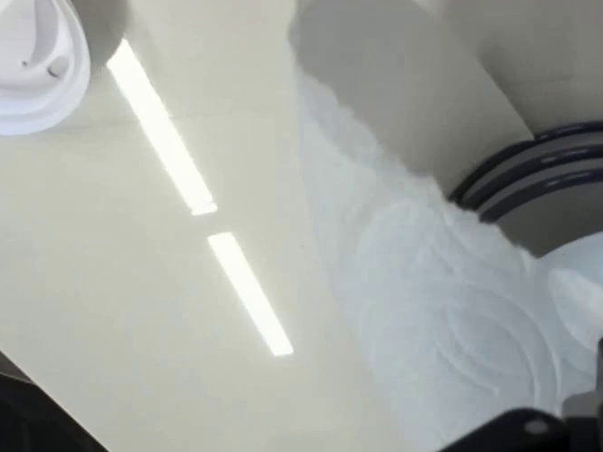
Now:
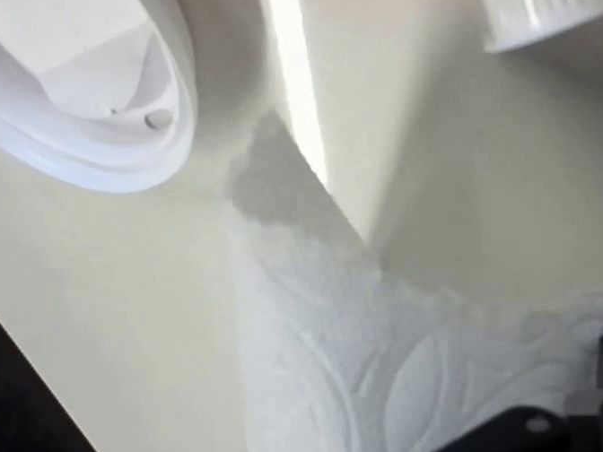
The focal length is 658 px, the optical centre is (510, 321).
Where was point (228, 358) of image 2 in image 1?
[177, 280]
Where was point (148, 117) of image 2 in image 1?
[50, 69]
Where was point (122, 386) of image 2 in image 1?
[99, 354]
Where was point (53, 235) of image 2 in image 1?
[2, 214]
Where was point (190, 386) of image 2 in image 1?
[155, 326]
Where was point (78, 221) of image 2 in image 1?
[19, 190]
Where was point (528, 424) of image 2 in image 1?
on the gripper
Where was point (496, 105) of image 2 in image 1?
out of view
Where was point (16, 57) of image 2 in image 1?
out of view
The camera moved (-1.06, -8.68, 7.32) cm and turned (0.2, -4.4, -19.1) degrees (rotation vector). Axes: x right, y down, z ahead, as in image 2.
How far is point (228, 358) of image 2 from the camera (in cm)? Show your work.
Match in image 1: (177, 280)
Lens distortion: small
Corrected for the turn = (177, 280) rotated by (-0.2, 4.4, 19.1) degrees = (267, 189)
Parallax in y = 189 − 358 = -169 px
Pixels from centre = 189 − 321 = -132 px
Depth = (focal length × move down − pixels from centre × move ahead) / parallax = (658 × (-8.68) − (-132) × 7.32) / (-169) = (-5711.44 − (-966.24)) / (-169) = -4745.2 / (-169) = 28.1 cm
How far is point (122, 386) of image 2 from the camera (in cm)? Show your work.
Match in image 1: (99, 354)
Lens distortion: small
Corrected for the turn = (99, 354) rotated by (-0.2, 4.4, 19.1) degrees = (176, 232)
Parallax in y = 232 − 386 = -154 px
Pixels from centre = 232 − 321 = -89 px
Depth = (focal length × move down − pixels from centre × move ahead) / parallax = (658 × (-8.68) − (-89) × 7.32) / (-154) = (-5711.44 − (-651.48)) / (-154) = -5059.96 / (-154) = 32.9 cm
